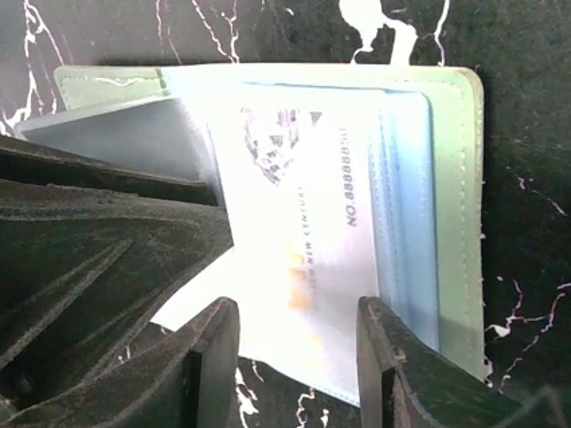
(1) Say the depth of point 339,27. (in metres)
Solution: Approximately 0.142m
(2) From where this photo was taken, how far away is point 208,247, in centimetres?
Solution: Approximately 17.3cm
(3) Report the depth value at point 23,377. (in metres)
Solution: Approximately 0.152m
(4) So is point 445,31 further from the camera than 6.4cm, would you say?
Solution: Yes
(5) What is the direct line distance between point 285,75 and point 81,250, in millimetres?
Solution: Approximately 69mm
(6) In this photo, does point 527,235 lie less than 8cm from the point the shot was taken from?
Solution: No
